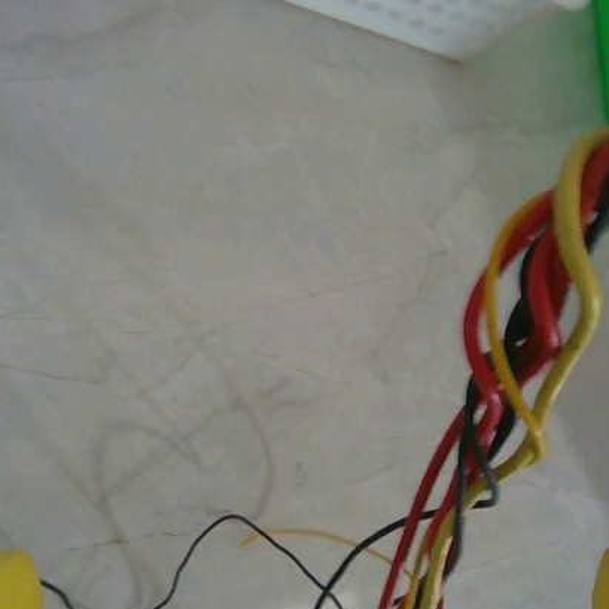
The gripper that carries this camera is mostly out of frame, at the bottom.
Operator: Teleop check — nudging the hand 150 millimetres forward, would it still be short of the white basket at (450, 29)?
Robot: yes
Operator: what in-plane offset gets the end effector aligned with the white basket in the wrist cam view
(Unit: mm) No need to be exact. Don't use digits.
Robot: right seventy-eight millimetres, then up ninety-six millimetres
